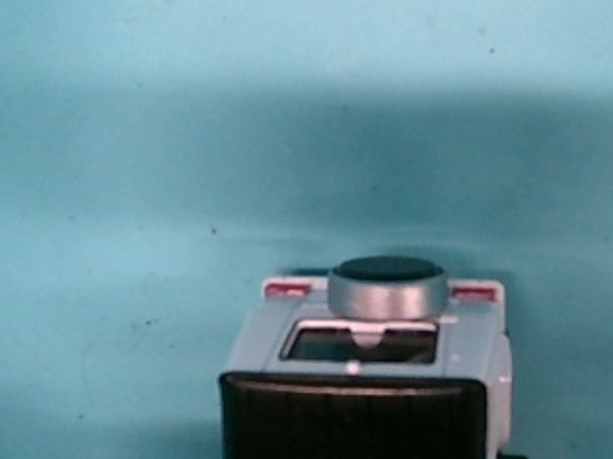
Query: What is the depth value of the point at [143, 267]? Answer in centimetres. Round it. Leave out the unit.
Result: 17
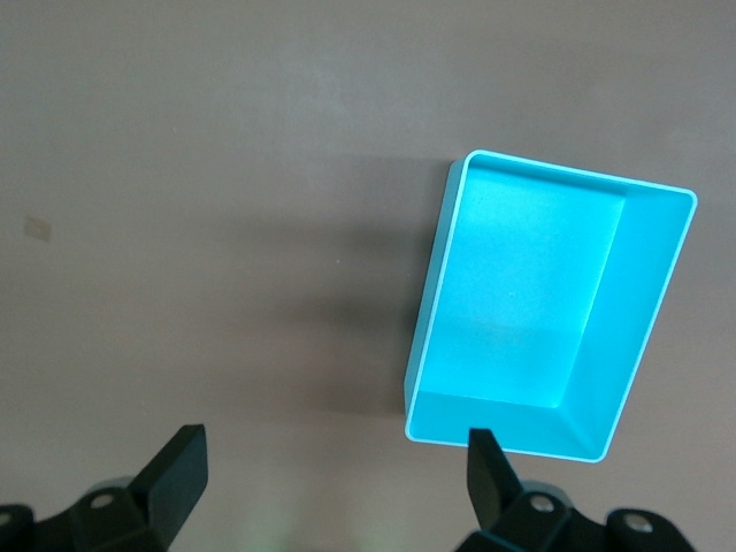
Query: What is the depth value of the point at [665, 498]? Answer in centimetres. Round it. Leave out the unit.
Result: 66
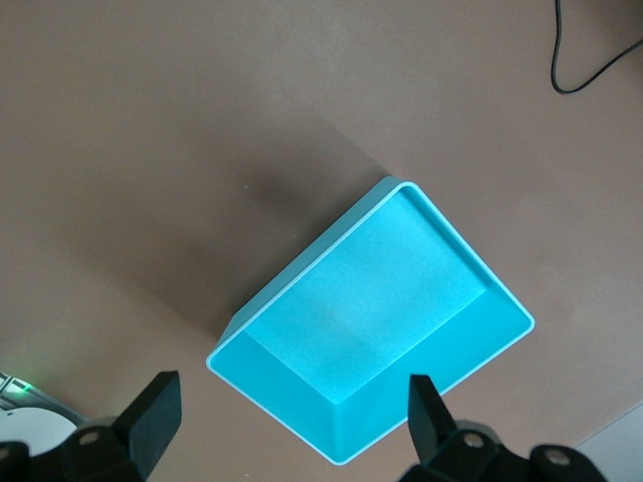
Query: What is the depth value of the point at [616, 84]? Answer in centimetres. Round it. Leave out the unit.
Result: 46
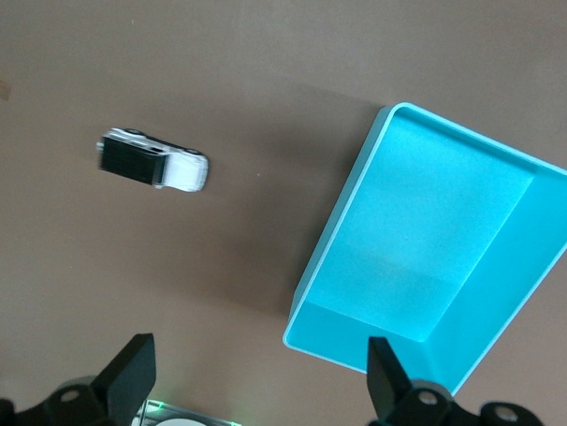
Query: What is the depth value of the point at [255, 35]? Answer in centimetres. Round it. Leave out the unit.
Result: 43
